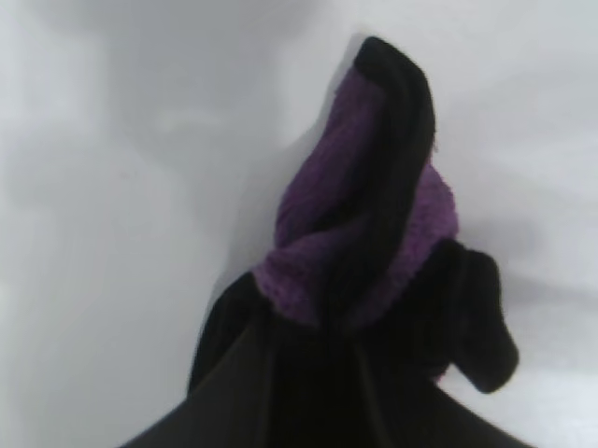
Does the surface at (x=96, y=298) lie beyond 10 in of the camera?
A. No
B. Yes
A.
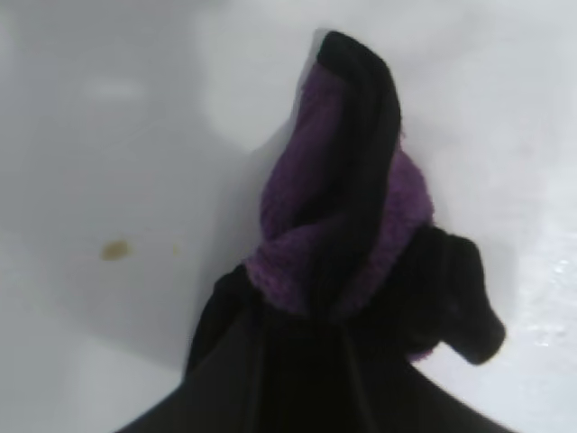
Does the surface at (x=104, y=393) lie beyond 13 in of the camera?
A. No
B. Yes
A.
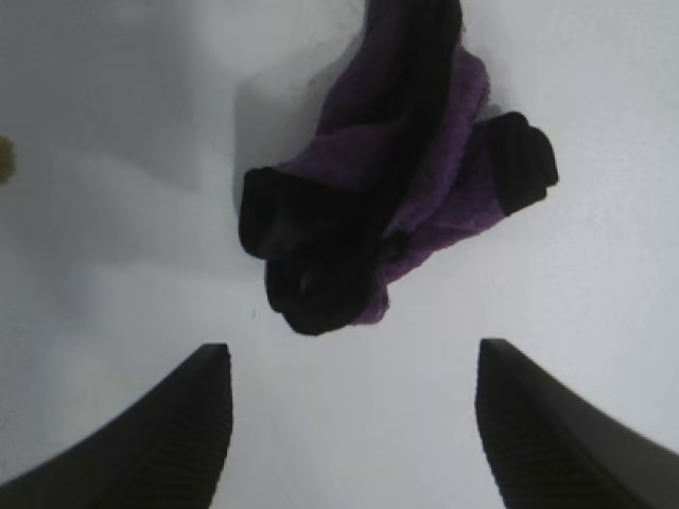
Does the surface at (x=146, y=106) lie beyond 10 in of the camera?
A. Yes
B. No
B.
